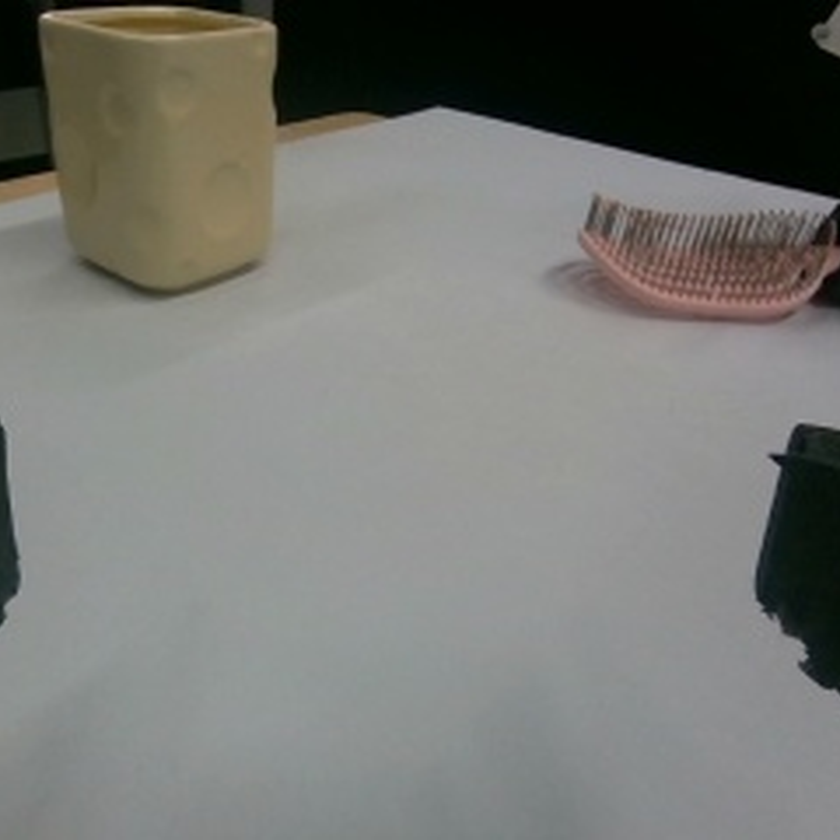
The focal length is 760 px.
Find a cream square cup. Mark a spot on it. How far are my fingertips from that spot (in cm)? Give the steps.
Where the fingertips would meet: pixel (379, 471), depth ~ 11.4 cm
Cream square cup: pixel (159, 71), depth ~ 29.3 cm
Ahead = object depth - fingertip depth = 29.3 - 11.4 = 17.9 cm
Right of the fingertips ~ -7.0 cm
Down from the fingertips ~ -14.3 cm
Distance = sqrt(ahead**2 + right**2 + down**2) = sqrt(17.9**2 + (-7.0)**2 + (-14.3)**2) = 24.0 cm
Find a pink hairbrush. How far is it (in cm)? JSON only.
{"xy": [733, 267], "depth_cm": 37.4}
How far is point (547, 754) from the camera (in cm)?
17.0
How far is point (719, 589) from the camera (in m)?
0.216
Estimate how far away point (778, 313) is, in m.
0.364
